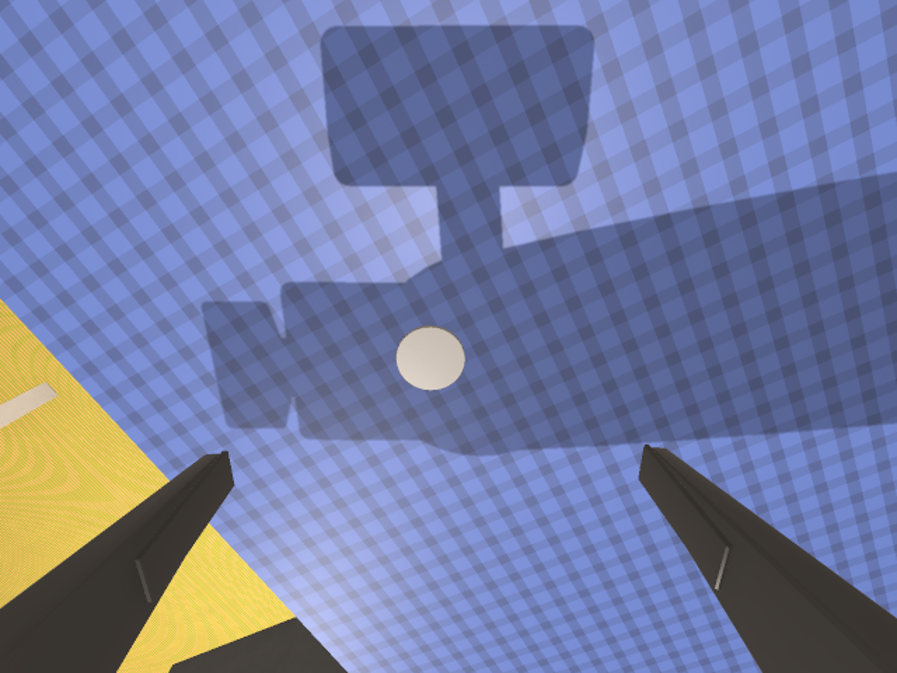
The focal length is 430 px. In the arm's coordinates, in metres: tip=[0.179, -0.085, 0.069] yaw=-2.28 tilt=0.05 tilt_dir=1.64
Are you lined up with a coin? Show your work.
Coin: pixel (430, 358)
Going straight down, the gripper lands at: (443, 373)
Offset right in the image ≈ -0.004 m
Offset up in the image ≈ 0.006 m
Image right, in the arm's axes = (cos(yaw), sin(yaw)) = (cos(-2.28), sin(-2.28)) = (-0.651, -0.759)
Image up, in the arm's axes = (-sin(yaw), cos(yaw)) = (0.759, -0.651)
Move = offset right × image right + offset up × image up = -0.004 × (-0.651, -0.759) + 0.006 × (0.759, -0.651) = (0.007, -0.001) m
Goal = tip + move = (0.179, -0.085) + (0.007, -0.001) = (0.186, -0.086) m
Length of the move = √(0.007² + (-0.001)²) = 0.007 m
Lined up (within 0.02 m)? 0.007 < 0.02, so yes
